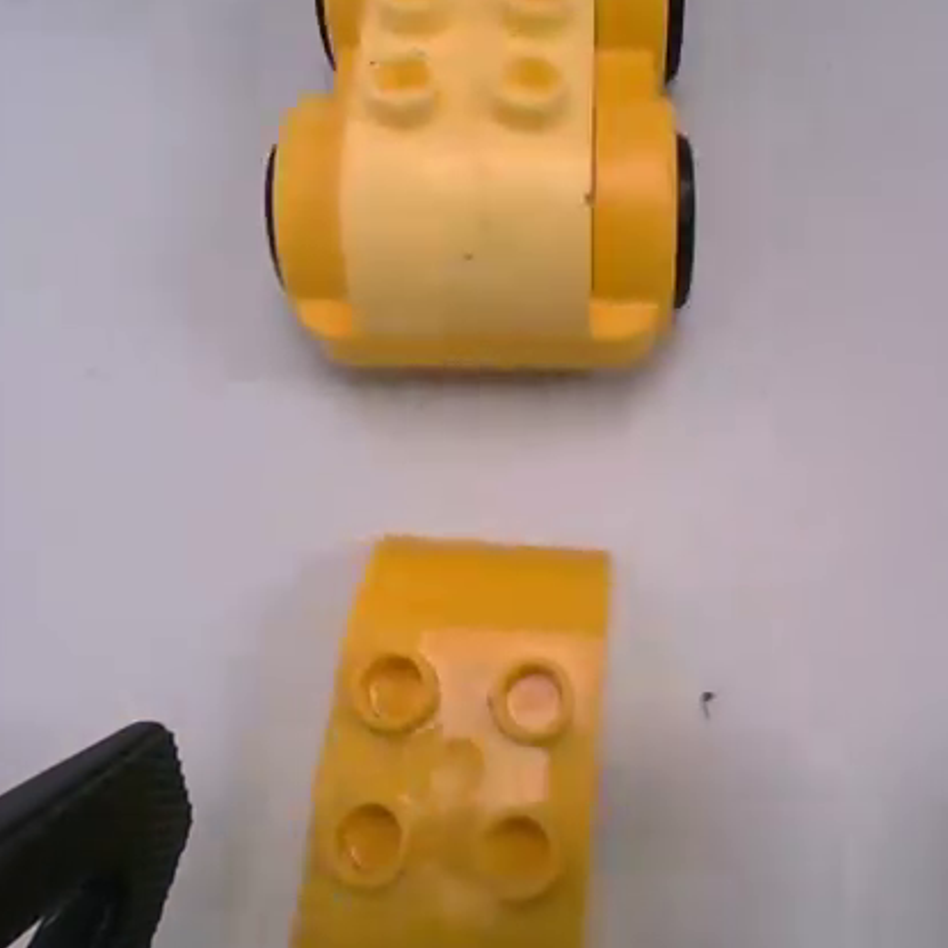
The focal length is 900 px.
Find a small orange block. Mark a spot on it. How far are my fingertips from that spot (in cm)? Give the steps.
Where the fingertips would meet: pixel (613, 768), depth ≈ 9.5 cm
Small orange block: pixel (455, 780), depth ≈ 9.8 cm
Ahead = object depth - fingertip depth = 9.8 - 9.5 = 0.3 cm
Right of the fingertips ≈ -1.7 cm
Down from the fingertips ≈ 0.2 cm
Distance = √(ahead² + right² + down²) = √(0.3² + (-1.7)² + 0.2²) = 1.7 cm
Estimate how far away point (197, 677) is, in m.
0.125
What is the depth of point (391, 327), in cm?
12.2
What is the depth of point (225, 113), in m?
0.164
